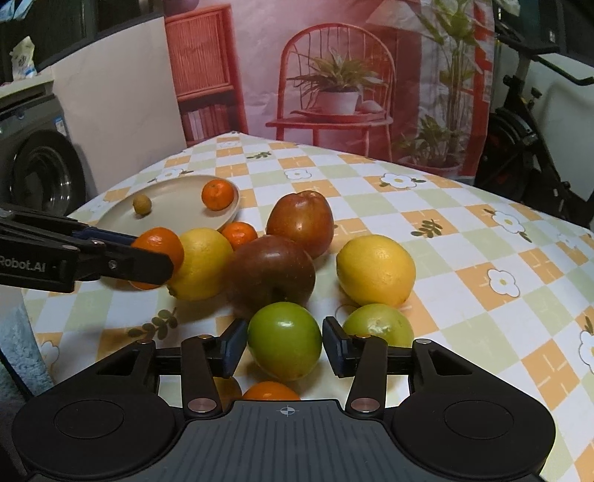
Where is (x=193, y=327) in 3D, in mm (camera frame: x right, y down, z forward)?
(-73, 54, 209)

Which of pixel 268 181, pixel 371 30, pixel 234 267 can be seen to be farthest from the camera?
pixel 371 30

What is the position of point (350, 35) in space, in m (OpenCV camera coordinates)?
(0.213, -0.724, 0.657)

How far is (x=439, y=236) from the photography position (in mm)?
275

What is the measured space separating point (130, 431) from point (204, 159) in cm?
53.2

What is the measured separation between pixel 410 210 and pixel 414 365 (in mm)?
282

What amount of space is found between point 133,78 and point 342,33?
0.861 meters

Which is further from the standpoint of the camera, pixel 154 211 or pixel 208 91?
pixel 208 91

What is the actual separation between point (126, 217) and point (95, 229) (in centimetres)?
21.1

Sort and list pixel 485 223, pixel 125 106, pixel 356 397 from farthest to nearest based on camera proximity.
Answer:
pixel 125 106, pixel 485 223, pixel 356 397

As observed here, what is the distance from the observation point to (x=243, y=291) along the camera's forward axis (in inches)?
6.93

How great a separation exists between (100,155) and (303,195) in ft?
4.219

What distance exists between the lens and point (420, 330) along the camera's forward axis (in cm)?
18.8

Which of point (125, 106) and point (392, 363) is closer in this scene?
point (392, 363)

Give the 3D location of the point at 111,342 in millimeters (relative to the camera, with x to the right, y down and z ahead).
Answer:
(-149, 71, 197)

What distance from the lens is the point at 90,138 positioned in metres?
0.979

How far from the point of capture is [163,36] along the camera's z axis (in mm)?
774

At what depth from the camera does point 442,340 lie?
7.02 inches

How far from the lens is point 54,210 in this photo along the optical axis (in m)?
0.874

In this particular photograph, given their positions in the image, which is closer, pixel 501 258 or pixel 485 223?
pixel 501 258

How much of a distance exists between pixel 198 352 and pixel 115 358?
2.8 centimetres

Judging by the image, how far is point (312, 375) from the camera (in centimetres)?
17.1

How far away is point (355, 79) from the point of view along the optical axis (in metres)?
0.765
